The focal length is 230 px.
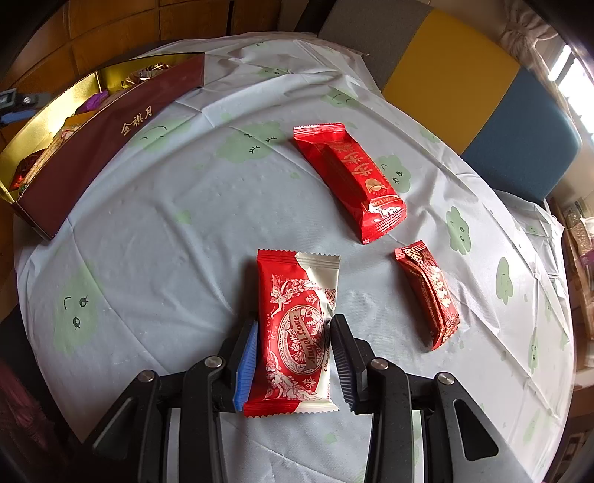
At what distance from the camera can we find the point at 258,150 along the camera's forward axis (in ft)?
0.564

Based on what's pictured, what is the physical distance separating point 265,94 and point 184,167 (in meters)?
0.154

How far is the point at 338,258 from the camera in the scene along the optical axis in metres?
0.128

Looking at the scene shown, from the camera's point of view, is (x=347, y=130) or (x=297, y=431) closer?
(x=297, y=431)

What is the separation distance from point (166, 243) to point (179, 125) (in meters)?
0.136

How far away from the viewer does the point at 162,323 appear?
10.7cm

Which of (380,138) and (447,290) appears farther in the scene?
(380,138)

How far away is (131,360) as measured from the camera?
9.3 centimetres

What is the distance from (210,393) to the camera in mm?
61

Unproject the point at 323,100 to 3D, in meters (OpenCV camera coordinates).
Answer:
(0.035, -0.198, 0.233)

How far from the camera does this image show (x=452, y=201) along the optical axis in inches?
8.19

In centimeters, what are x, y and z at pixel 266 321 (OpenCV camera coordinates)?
(-1.4, 3.0, 10.6)

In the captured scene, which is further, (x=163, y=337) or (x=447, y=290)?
(x=447, y=290)

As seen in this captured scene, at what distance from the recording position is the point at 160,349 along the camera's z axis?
0.331 ft

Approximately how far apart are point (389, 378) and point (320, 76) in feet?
1.244

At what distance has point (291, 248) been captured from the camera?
0.468 ft

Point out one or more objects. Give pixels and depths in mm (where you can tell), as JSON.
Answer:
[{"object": "red-and-white Angel Love packet", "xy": [297, 327], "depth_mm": 106}, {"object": "small red packet", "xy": [431, 294], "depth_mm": 137}, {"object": "large red packet", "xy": [349, 175], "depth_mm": 162}, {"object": "tin", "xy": [93, 126]}]

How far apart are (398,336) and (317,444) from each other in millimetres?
86
